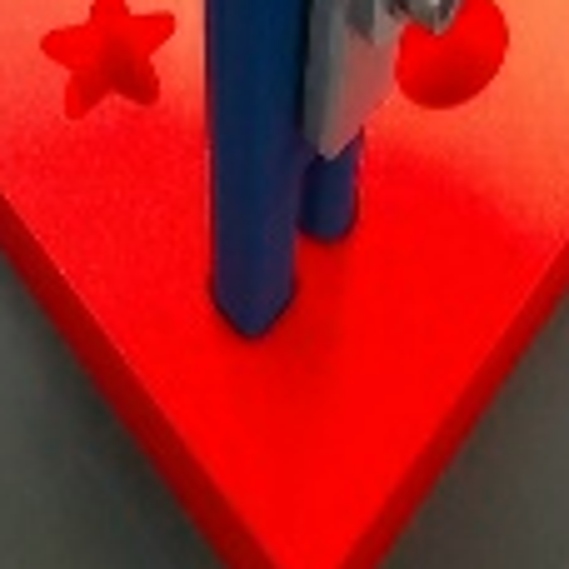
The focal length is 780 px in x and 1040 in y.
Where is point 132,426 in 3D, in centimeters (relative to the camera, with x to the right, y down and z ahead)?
(-4.2, 2.9, 21.4)

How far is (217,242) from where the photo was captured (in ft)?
0.521

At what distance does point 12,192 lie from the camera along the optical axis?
0.195 metres

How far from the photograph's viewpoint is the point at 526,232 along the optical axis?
19.2 cm

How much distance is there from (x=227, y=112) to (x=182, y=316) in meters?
0.059

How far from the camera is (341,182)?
0.577 feet

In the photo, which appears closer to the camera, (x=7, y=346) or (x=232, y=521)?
(x=232, y=521)

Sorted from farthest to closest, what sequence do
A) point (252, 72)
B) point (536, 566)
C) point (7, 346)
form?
point (7, 346)
point (536, 566)
point (252, 72)

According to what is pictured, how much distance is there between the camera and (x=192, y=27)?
0.712 feet

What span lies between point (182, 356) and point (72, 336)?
57mm

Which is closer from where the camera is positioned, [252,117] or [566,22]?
[252,117]

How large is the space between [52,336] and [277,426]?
0.093 m

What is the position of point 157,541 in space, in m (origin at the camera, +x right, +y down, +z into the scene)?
(-0.034, 0.051, 0.212)

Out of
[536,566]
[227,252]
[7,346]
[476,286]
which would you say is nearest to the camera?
[227,252]

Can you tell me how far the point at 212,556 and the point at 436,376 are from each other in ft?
0.241

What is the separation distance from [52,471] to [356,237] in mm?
99

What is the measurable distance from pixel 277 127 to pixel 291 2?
20 millimetres

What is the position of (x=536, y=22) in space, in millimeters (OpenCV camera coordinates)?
(70, -55, 218)

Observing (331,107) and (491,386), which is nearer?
(331,107)

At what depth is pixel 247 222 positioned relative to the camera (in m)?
0.149

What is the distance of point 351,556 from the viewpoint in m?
0.167

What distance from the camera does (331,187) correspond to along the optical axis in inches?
6.94

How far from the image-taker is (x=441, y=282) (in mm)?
187
